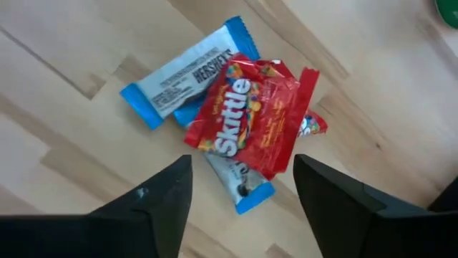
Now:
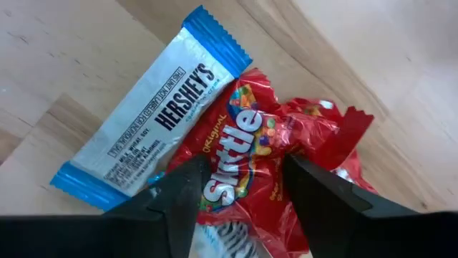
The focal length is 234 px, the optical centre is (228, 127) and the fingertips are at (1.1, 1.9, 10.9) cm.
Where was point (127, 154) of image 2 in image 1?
[169, 89]
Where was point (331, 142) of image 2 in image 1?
[297, 94]
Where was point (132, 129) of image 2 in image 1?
[178, 75]
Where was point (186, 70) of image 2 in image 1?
[219, 50]
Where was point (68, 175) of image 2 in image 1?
[131, 90]
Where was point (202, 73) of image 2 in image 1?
[227, 55]
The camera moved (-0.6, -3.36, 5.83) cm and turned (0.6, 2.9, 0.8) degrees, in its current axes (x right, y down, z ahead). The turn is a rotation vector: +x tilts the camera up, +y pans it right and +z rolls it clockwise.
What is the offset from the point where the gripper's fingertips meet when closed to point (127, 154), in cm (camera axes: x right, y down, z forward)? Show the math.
Same point in image 1: (169, 89)
Lens distortion: small
Corrected for the turn = (169, 89) rotated by (-0.6, -2.9, -0.8) degrees = (156, 92)
Shift in y = 92 − 154 = -62 px
Pixels from centre = 92 − 127 = -35 px
Depth = (focal length × move down − pixels from centre × move ahead) ÷ shift = (234 × (-3.36) − (-35) × 5.83) ÷ (-62) = (-786.24 − (-204.05)) ÷ (-62) = -582.19 ÷ (-62) = 9.4 cm
Right of the camera = (x − centre x) × depth ÷ focal length = (127 − 228) × 9.4 ÷ 234 = -4.1 cm
Down from the camera = (y − centre y) × depth ÷ focal length = (154 − 127) × 9.4 ÷ 234 = 1.1 cm
From the fingertips = (right, down, depth) − fingertips = (-4.1, 1.1, 9.4) − (1.1, 1.9, 10.9) = (-5.2, -0.8, -1.5) cm
Would closing now pinch that exact spot? no
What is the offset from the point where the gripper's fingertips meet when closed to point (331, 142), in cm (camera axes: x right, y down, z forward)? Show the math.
Same point in image 1: (297, 94)
Lens distortion: small
Corrected for the turn = (297, 94) rotated by (-0.6, -2.9, -0.8) degrees = (284, 96)
Shift in x = 284 − 331 = -47 px
Pixels from centre = 284 − 228 = 56 px
Depth = (focal length × move right − pixels from centre × move ahead) ÷ shift = (234 × (-0.6) − 56 × 5.83) ÷ (-47) = (-140.4 − 326.48) ÷ (-47) = -466.88 ÷ (-47) = 9.9 cm
Right of the camera = (x − centre x) × depth ÷ focal length = (331 − 228) × 9.9 ÷ 234 = 4.4 cm
Down from the camera = (y − centre y) × depth ÷ focal length = (142 − 127) × 9.9 ÷ 234 = 0.6 cm
From the fingertips = (right, down, depth) − fingertips = (4.4, 0.6, 9.9) − (1.1, 1.9, 10.9) = (3.3, -1.3, -1.0) cm
Would closing now pinch that exact spot? maybe
